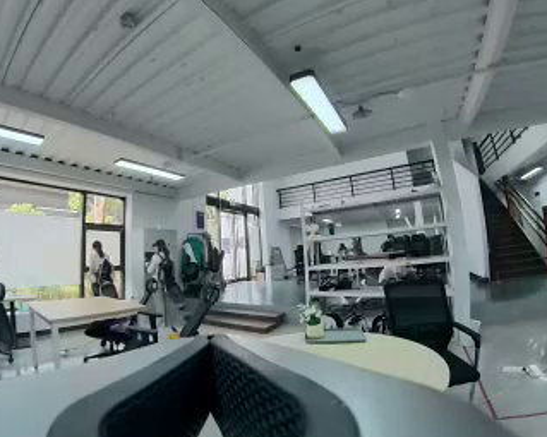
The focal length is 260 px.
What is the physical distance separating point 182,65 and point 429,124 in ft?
11.624

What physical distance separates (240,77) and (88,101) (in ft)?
5.315

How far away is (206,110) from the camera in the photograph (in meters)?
2.764

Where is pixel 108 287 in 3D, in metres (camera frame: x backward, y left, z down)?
(-3.845, 2.838, 1.261)

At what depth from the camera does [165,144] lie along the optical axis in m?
3.340

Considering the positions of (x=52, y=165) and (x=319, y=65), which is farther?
(x=52, y=165)

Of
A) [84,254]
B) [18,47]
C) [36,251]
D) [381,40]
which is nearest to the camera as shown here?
[18,47]

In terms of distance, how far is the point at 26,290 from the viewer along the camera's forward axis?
2.930m

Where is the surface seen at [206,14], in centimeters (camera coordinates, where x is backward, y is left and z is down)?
(-123.6, 33.2, -120.6)

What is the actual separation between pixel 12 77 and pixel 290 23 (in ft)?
8.108

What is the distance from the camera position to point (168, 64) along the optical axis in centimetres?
187.9

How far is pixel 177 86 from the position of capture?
2.212 metres

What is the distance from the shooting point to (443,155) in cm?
353.5

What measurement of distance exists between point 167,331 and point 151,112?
3.454m

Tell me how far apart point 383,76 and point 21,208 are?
17.958ft

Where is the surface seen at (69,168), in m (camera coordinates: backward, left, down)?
(-3.524, 3.504, -0.878)

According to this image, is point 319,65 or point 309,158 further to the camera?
point 309,158

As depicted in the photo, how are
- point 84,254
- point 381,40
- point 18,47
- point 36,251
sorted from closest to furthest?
point 18,47
point 381,40
point 36,251
point 84,254

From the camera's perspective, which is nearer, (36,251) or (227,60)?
(227,60)

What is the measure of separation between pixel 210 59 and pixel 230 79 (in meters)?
0.360

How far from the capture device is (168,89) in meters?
2.229

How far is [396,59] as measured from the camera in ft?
7.215

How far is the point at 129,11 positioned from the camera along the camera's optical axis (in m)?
1.256
